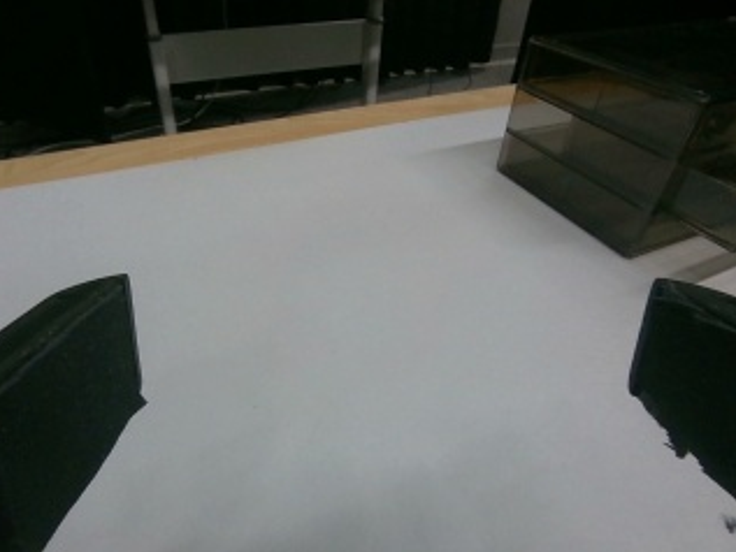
the box seen at <683, 126> z-depth (centimeters) = 28.5
the spot at <205, 103> depth (from camera) (centimeters) = 203.7
the spot at <477, 126> distance from viewpoint (centimeters) = 49.3
